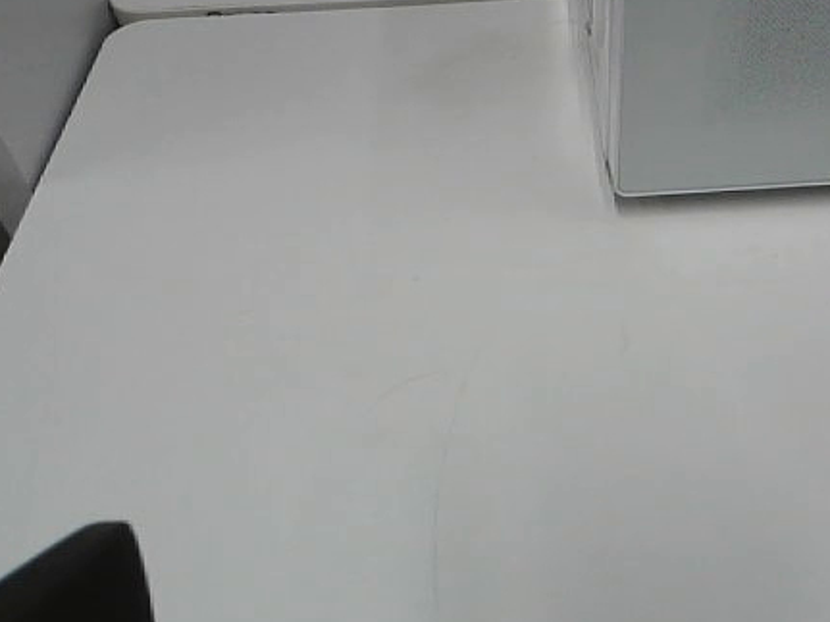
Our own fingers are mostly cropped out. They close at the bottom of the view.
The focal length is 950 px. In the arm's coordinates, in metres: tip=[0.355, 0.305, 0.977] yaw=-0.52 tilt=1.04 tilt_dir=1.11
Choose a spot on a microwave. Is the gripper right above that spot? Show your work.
Microwave: pixel (759, 64)
Going straight down, the gripper lands: below the picture
Offset right in the picture ~ 0.102 m
Offset up in the picture ~ 0.352 m
Picture right, in the arm's axes = (cos(yaw), sin(yaw)) = (cos(-0.52), sin(-0.52)) = (0.868, -0.497)
Picture up, in the arm's axes = (-sin(yaw), cos(yaw)) = (0.497, 0.868)
Move = offset right * picture right + offset up * picture up = 0.102 * (0.868, -0.497) + 0.352 * (0.497, 0.868) = (0.263, 0.255) m
New position = tip + move = (0.355, 0.305) + (0.263, 0.255) = (0.618, 0.560) m
Distance to move = sqrt(0.263**2 + 0.255**2) = 0.366 m
Lined up (within 0.02 m)? 0.366 >= 0.02, so no
